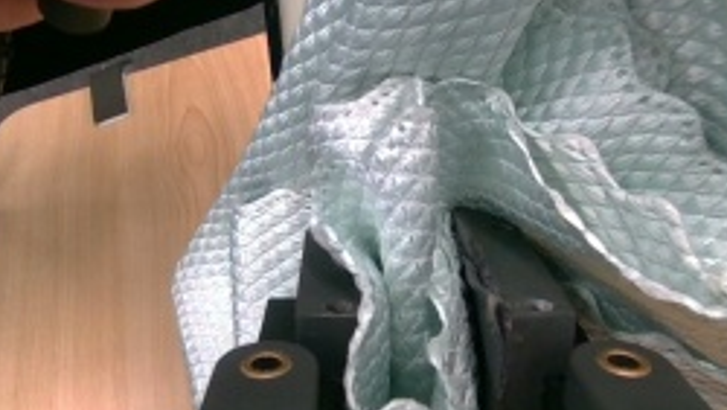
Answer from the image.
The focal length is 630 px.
Report the depth value at the cloth at (498, 132).
82 millimeters.

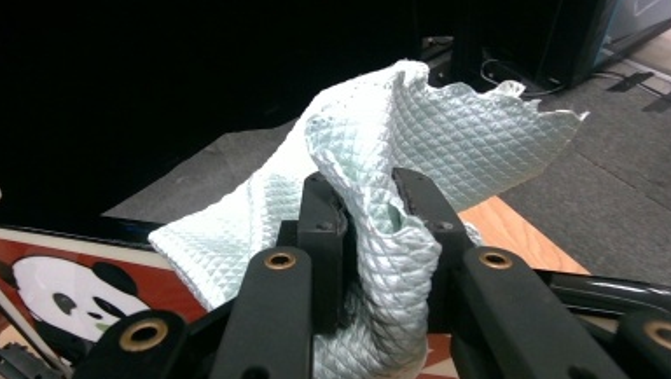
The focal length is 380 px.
Report the depth value at the pale green quilted cloth at (376, 208).
83 millimeters.

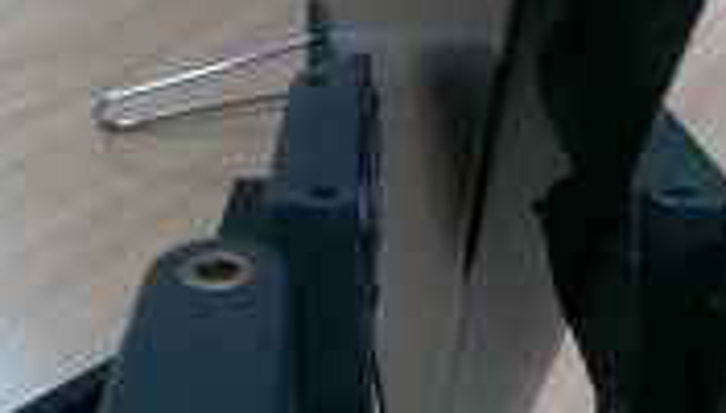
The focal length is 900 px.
Report the depth value at the point at (517, 154).
78 millimeters.

